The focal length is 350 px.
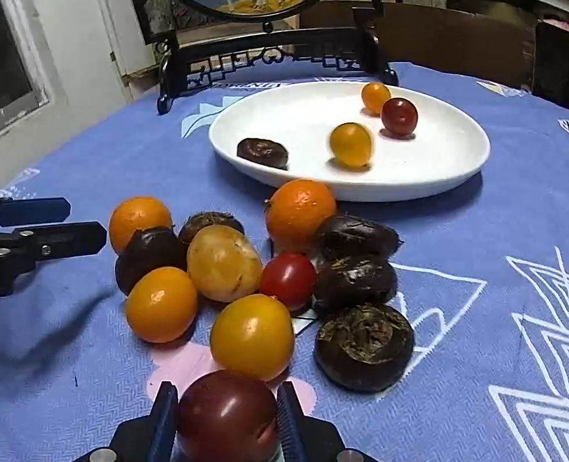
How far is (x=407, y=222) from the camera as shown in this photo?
23.6 cm

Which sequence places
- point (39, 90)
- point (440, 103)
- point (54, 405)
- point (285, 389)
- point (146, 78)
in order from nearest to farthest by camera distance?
point (285, 389)
point (54, 405)
point (440, 103)
point (39, 90)
point (146, 78)

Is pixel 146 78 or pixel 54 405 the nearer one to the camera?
pixel 54 405

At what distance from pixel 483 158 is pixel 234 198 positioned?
0.654ft

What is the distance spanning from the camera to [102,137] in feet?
1.56

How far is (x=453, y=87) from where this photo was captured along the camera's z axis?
1.772 feet

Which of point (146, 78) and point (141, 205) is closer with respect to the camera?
point (141, 205)

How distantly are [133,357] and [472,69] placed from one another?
1.31m

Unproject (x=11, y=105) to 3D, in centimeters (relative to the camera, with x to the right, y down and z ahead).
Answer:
(-101.5, -56.8, 102.2)

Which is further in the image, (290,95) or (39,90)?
(39,90)

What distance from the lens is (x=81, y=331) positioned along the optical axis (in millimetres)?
176

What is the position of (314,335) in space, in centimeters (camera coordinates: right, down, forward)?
(1.5, 5.1, 16.7)

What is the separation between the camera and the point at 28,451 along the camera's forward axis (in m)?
0.11

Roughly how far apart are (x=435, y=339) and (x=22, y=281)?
288 millimetres

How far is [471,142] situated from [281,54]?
1.288 ft

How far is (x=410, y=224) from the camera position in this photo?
0.23 m

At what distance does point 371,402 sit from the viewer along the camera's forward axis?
5.37 inches

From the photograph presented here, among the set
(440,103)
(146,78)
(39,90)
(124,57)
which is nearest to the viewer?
(440,103)

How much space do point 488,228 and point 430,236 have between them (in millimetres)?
53

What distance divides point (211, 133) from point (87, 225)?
16.3 centimetres

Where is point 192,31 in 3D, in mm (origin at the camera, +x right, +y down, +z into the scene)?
(-358, -918, 1367)

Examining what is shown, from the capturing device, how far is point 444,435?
119 millimetres

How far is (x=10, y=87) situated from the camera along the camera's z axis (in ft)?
3.31
